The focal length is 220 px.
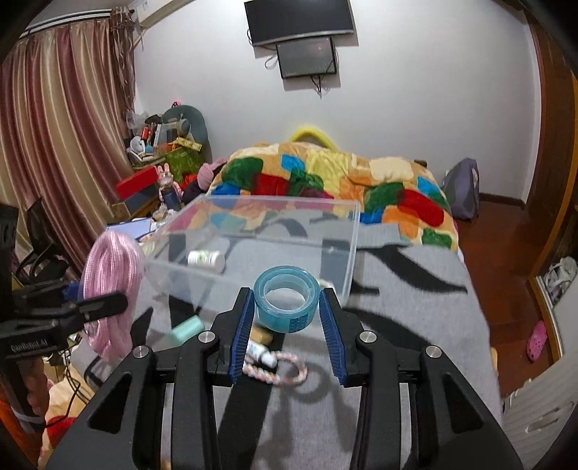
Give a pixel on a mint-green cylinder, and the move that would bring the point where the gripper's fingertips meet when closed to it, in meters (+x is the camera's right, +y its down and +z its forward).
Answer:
[187, 326], offset (-0.108, 0.060, 0.090)

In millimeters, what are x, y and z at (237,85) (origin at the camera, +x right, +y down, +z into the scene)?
(-363, -1206, 1414)

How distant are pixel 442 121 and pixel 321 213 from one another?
166.1 centimetres

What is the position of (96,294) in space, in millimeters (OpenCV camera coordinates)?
(-149, 44, 127)

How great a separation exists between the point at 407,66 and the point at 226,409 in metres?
1.847

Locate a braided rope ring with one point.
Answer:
[278,368]

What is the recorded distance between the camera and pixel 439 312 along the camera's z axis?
19.5 centimetres

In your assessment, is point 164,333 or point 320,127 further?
point 320,127

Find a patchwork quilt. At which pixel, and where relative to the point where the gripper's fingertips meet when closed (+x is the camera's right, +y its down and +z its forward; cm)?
(325, 180), offset (15.8, -26.3, 69.2)

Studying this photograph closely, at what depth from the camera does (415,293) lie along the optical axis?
0.226 metres

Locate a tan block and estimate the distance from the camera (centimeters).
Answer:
(262, 336), 19.7 centimeters

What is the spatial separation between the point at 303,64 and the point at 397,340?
161.8cm

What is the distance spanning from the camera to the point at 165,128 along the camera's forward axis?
1511 millimetres

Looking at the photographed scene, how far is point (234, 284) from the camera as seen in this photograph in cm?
19.0

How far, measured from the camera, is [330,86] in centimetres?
129.4

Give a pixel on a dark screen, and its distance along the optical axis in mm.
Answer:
(307, 59), 1135 mm

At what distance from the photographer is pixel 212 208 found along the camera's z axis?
353mm

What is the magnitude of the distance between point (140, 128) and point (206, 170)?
4.238 ft

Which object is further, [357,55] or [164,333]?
[357,55]

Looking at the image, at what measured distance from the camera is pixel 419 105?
1168mm

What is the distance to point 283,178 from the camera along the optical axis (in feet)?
2.549

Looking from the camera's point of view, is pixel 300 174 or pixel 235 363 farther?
pixel 300 174

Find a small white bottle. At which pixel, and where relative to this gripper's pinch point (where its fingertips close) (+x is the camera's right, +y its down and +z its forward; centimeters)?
(205, 258), offset (-10.7, -1.2, 15.9)
